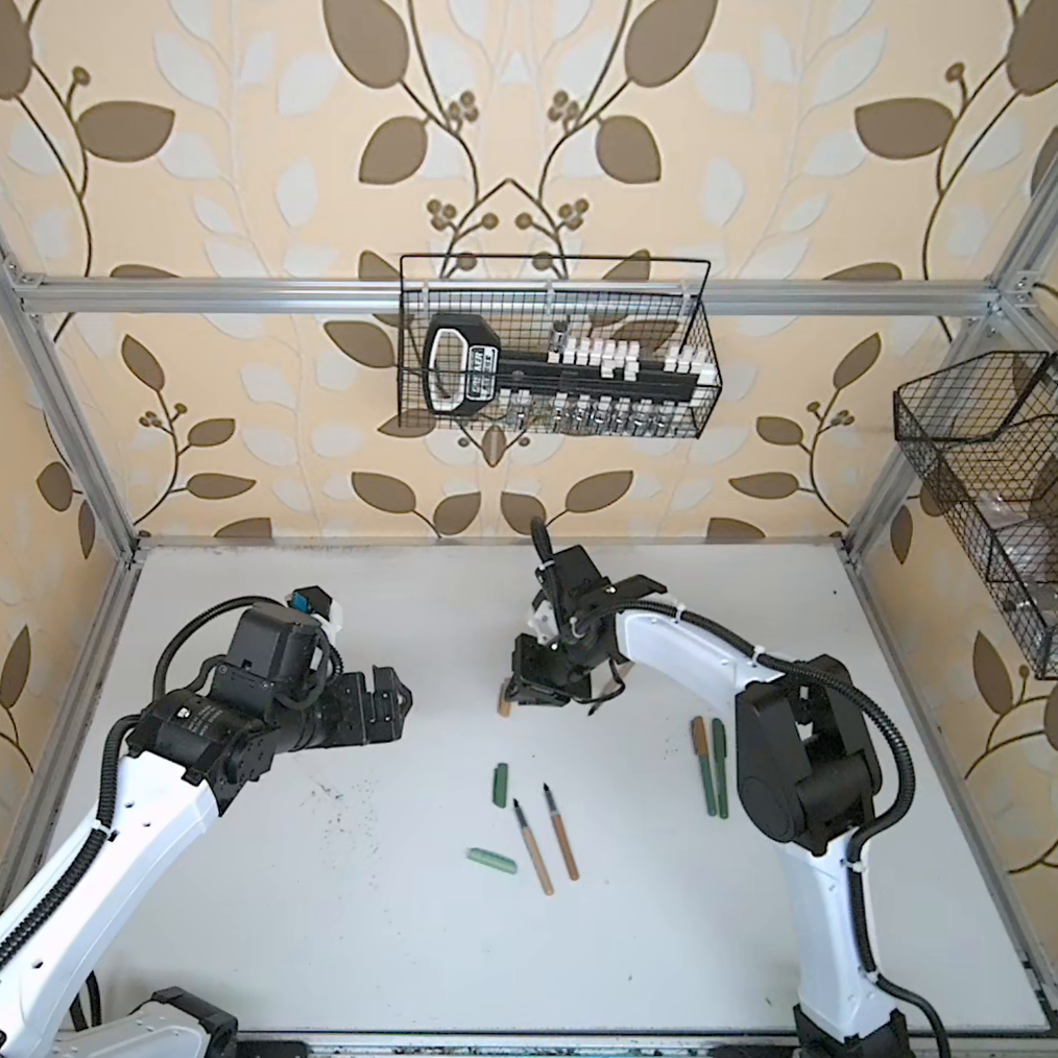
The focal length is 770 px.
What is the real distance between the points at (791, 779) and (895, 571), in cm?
78.7
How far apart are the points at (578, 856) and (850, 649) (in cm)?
52.3
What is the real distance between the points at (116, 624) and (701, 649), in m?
0.885
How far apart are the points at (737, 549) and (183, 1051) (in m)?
1.028
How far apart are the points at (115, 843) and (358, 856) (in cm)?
47.8
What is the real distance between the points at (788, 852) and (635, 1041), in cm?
30.4
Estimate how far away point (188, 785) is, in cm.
49.8
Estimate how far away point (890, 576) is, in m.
1.208
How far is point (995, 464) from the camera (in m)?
0.899
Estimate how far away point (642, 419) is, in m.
0.900
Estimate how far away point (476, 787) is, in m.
0.962
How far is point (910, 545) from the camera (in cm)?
115.6
